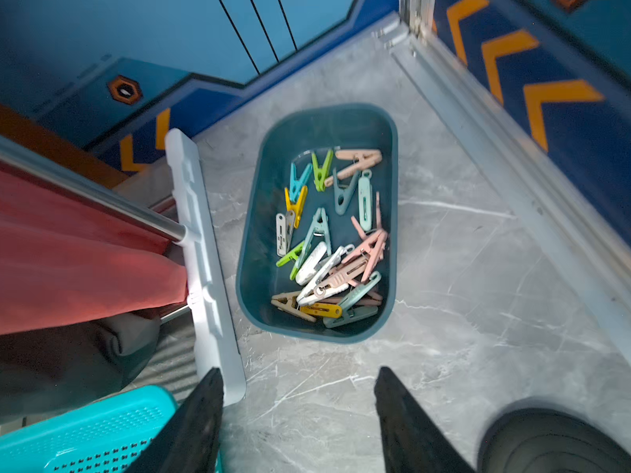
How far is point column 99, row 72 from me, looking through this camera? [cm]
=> 35.3 centimetres
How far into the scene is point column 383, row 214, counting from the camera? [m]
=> 0.318 metres
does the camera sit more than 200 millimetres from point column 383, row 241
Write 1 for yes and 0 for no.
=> 1
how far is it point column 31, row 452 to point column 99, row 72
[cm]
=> 46.1 centimetres
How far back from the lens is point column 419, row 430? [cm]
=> 6.8 centimetres
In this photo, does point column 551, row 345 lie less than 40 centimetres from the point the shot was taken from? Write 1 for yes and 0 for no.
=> 1
